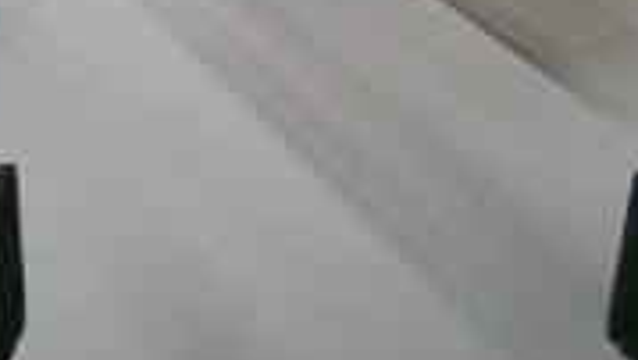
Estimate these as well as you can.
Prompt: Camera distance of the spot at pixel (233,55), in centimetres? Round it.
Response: 20 centimetres

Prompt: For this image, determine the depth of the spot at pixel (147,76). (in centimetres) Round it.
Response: 20 centimetres

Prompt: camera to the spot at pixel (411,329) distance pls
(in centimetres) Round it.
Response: 16 centimetres

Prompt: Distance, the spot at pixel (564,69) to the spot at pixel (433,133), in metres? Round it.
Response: 0.04 metres

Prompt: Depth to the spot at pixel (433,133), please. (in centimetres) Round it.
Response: 19 centimetres

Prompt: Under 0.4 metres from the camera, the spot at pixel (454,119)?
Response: Yep

